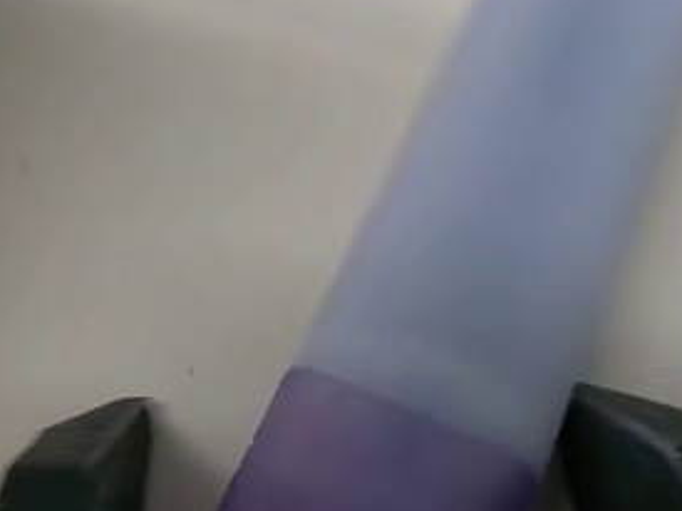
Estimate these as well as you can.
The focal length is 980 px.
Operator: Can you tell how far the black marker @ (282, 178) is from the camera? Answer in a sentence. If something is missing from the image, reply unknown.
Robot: unknown
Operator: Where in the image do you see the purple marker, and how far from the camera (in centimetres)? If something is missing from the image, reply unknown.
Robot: (450, 351), 9.3 centimeters
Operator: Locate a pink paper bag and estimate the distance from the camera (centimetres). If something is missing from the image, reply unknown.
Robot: unknown
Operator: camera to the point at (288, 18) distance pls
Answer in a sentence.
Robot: The point at (288, 18) sits about 12.8 centimeters away.
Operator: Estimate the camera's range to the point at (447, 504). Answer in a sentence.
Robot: It's roughly 8.6 centimeters from the lens.
